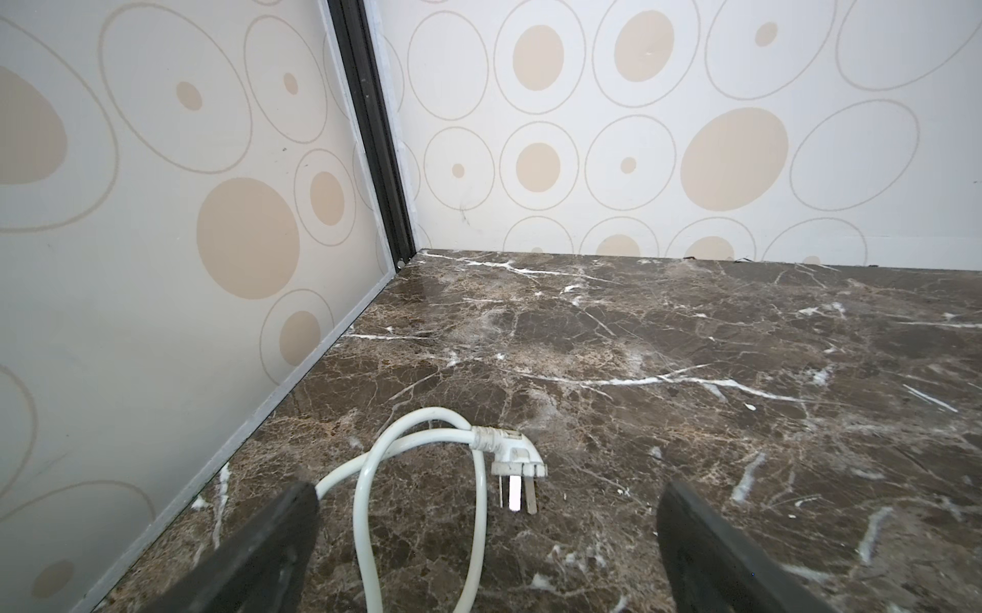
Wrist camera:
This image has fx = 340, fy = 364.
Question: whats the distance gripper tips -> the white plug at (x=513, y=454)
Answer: 108 mm

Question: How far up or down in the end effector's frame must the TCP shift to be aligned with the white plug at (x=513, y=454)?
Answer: down by 73 mm

